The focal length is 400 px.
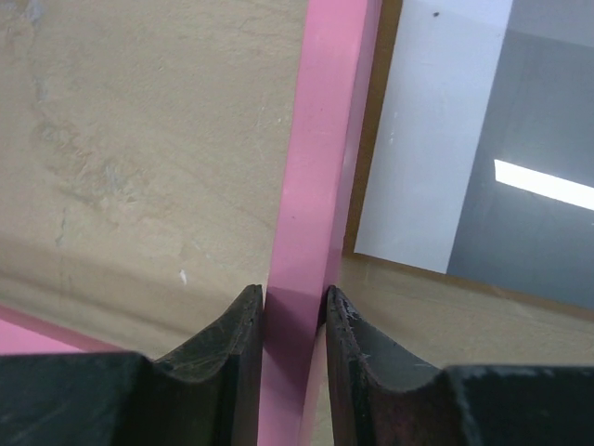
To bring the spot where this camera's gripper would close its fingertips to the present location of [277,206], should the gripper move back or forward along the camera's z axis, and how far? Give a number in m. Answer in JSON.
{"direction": "forward", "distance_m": 0.038}

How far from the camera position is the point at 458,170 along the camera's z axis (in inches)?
6.02

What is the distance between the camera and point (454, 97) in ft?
0.491

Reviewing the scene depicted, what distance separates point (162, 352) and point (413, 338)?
0.136 m

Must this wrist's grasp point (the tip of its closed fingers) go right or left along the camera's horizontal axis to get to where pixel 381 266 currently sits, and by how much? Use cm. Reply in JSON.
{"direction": "right", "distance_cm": 3.6}

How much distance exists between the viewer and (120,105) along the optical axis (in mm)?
212

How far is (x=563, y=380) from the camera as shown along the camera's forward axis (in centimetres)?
3.2

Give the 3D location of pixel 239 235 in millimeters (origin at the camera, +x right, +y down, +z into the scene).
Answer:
(-28, 6, 195)

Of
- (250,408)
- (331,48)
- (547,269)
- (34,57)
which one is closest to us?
(250,408)

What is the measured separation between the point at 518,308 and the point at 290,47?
14.2 centimetres

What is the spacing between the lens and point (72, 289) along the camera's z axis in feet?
0.793

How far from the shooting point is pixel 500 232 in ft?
0.495

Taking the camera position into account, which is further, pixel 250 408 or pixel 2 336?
pixel 2 336

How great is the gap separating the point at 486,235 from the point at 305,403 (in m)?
0.092

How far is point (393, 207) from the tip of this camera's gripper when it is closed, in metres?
0.054

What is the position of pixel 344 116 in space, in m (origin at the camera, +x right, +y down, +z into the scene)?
(0.015, -0.033, 0.125)

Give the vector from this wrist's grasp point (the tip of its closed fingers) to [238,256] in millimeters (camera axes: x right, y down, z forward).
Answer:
(-28, -12, 49)

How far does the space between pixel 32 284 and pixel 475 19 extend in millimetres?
281

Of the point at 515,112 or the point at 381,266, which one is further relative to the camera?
the point at 381,266

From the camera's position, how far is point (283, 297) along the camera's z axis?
0.451 ft

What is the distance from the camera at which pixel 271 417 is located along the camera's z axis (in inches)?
5.67

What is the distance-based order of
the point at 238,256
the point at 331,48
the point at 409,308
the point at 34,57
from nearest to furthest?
the point at 331,48
the point at 409,308
the point at 238,256
the point at 34,57

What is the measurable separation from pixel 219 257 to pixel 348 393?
13.4cm

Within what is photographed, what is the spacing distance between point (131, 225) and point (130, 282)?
0.033 metres

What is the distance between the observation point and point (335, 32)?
124 mm

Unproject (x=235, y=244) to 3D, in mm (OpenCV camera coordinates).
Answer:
(-30, 11, 197)

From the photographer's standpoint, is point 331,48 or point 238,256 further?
point 238,256
